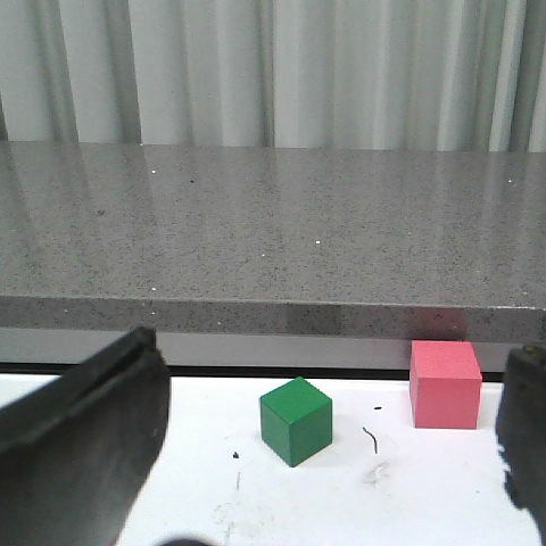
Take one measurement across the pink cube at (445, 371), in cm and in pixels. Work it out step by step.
Real span ≈ 8.1 cm
Opposite edges: (444, 426), (446, 341)
Apparent span = √((446 − 444)² + (426 − 341)²) = 85 px
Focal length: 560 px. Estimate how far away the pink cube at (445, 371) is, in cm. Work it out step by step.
Distance from the camera = focal length × real span / apparent span = 560 × 8.1 / 85 = 53.4 cm
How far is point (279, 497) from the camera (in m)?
0.464
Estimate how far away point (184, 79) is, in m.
1.132
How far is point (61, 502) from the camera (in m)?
0.076
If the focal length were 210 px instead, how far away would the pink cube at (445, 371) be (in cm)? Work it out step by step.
Distance from the camera = focal length × real span / apparent span = 210 × 8.1 / 85 = 20.0 cm
